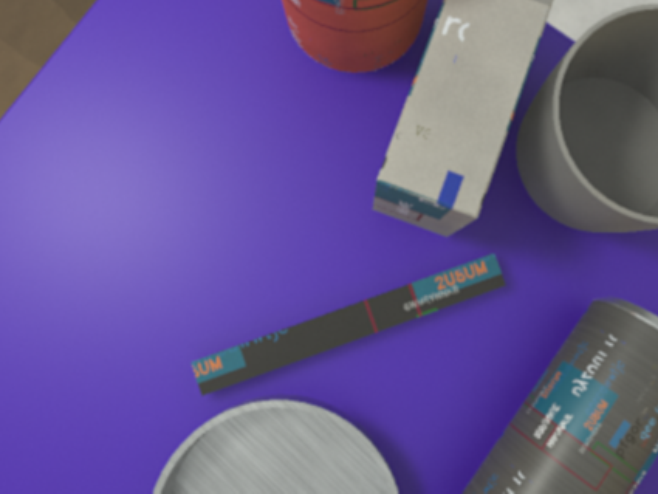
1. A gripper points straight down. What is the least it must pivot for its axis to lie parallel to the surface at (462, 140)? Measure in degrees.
90 degrees
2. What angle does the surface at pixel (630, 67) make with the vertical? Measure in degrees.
4 degrees
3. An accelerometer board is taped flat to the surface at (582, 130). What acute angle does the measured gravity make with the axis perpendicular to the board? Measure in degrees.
0 degrees
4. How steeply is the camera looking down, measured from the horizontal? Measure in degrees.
85 degrees
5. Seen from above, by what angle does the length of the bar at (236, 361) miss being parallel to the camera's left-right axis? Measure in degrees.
19 degrees
